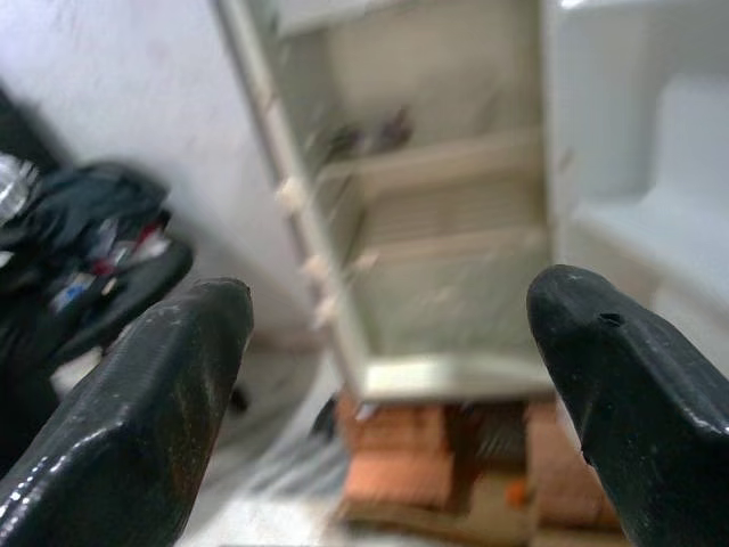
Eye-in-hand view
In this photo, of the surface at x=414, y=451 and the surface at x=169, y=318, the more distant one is the surface at x=414, y=451.
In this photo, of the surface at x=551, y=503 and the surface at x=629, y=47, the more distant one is the surface at x=551, y=503.
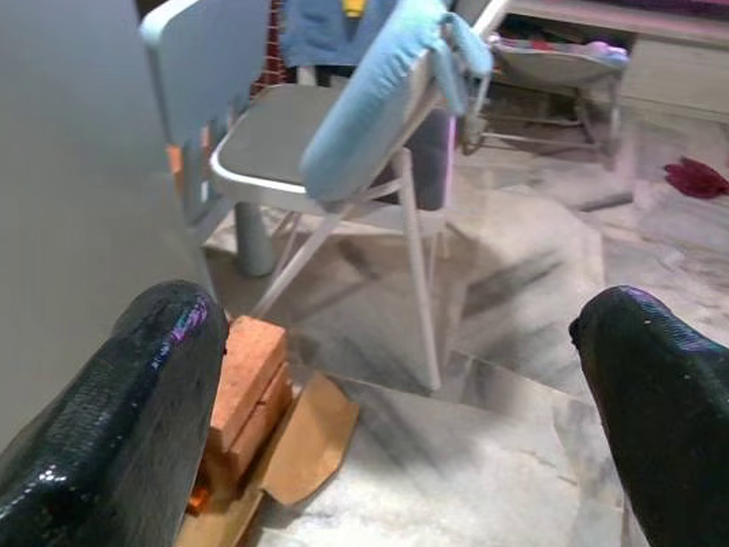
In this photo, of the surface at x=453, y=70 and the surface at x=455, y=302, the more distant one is the surface at x=455, y=302.
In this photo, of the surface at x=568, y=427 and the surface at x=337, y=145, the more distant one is the surface at x=568, y=427.
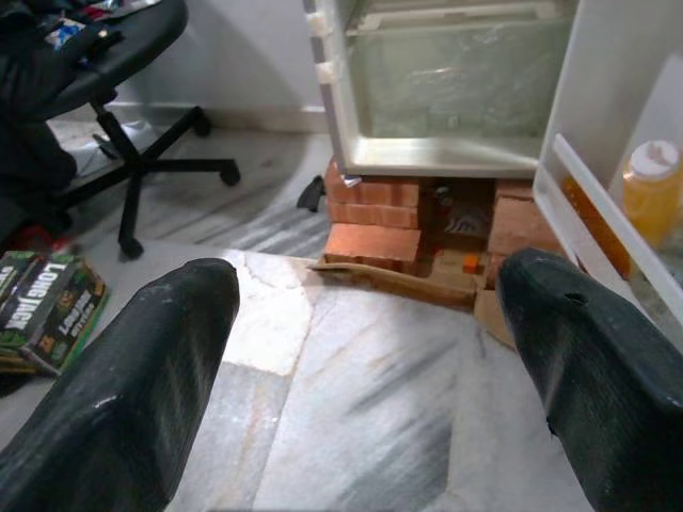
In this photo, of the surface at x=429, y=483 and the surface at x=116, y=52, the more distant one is the surface at x=116, y=52.
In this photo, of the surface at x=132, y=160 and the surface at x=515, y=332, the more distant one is the surface at x=132, y=160.
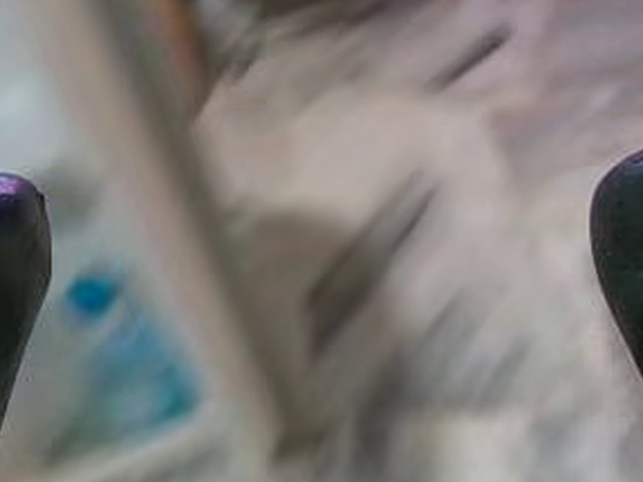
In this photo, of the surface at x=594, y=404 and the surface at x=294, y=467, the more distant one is the surface at x=594, y=404.
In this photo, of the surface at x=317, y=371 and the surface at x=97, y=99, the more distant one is the surface at x=317, y=371.
